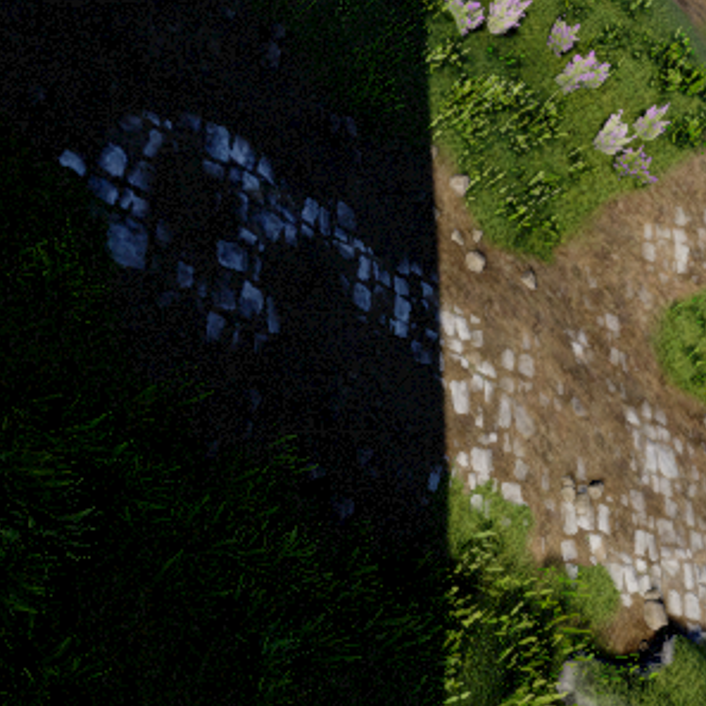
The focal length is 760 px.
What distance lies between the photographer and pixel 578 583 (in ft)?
32.1

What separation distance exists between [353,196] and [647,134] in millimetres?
6831

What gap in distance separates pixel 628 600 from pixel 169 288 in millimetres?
7185

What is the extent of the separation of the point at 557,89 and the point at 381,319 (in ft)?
21.9

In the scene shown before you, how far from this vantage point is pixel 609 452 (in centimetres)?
1073

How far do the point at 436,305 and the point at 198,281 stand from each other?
370 cm

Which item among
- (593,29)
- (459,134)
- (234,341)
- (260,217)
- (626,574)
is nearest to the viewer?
(234,341)

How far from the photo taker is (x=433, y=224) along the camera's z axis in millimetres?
10401

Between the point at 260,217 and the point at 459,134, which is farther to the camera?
the point at 459,134

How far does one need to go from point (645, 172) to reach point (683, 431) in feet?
14.0

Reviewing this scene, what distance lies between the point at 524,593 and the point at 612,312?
190 inches

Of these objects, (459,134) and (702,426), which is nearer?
(459,134)

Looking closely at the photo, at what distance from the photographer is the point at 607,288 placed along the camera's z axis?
478 inches

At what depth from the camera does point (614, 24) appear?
1455 cm

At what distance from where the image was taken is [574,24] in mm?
14225

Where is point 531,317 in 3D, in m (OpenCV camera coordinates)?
(2.51, -0.53, 10.83)

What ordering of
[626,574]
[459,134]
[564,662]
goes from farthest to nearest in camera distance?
[459,134] → [626,574] → [564,662]

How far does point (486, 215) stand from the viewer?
11107mm

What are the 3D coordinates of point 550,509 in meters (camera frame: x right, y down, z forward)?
(2.51, 1.98, 9.85)

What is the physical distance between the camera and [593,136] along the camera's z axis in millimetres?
13168

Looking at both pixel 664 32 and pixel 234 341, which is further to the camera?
pixel 664 32

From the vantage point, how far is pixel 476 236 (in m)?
10.9

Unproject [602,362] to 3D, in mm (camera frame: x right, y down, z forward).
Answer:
(3715, 117, 11479)
